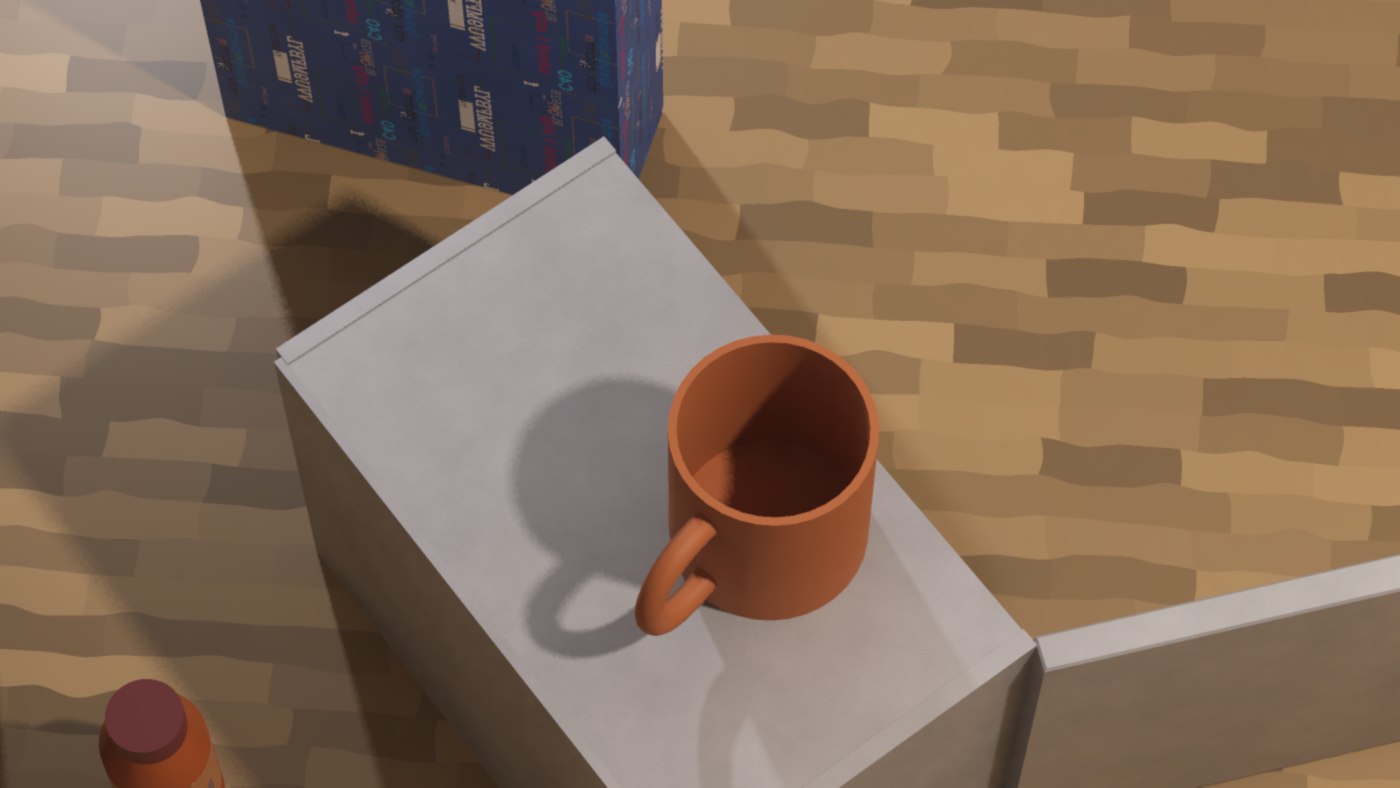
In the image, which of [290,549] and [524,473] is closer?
[524,473]

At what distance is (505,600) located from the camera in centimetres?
134.7

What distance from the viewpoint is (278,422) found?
5.157ft

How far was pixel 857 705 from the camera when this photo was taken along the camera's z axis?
1329 millimetres

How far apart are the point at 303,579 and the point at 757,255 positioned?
0.793ft

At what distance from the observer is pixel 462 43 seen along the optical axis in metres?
1.515

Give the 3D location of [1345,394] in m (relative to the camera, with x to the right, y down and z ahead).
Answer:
(0.273, 0.000, 1.579)

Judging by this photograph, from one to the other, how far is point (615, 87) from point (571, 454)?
20.1 centimetres

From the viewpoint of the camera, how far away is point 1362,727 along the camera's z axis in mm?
1481

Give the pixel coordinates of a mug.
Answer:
(764, 461)

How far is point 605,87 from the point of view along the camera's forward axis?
4.959 ft

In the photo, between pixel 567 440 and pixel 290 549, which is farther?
pixel 290 549

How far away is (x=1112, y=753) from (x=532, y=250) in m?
0.295

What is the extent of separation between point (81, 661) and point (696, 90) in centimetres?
36.9

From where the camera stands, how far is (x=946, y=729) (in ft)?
4.423

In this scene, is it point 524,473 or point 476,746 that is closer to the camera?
point 524,473

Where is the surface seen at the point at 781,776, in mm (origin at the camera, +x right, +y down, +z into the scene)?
(29, 135, 1317)

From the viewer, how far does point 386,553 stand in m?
1.417
